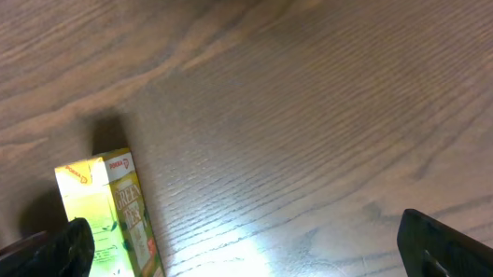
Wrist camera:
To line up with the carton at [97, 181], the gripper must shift left.
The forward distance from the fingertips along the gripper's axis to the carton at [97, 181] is 113 millimetres.
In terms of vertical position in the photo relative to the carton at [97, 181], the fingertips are further down.
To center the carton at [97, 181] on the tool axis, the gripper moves 104 millimetres left and 55 millimetres down.
